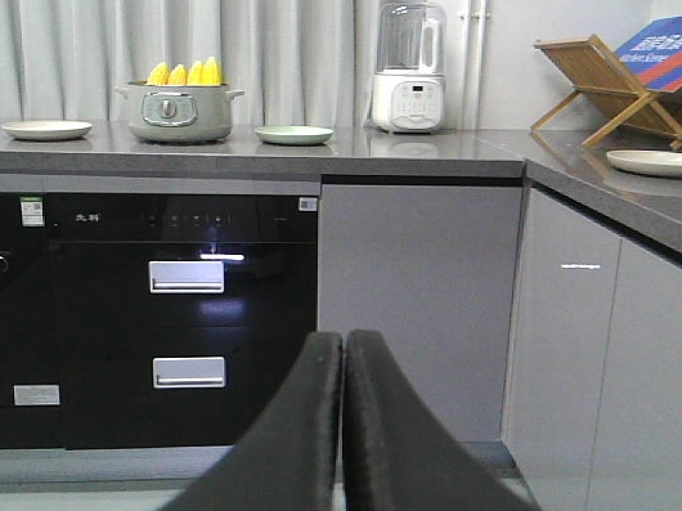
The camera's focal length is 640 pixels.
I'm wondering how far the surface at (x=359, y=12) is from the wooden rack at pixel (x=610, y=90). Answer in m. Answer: 0.77m
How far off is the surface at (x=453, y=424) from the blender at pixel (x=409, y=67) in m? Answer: 1.01m
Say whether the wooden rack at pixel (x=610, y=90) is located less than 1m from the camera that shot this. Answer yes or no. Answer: no
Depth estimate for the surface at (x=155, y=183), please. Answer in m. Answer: 1.39m
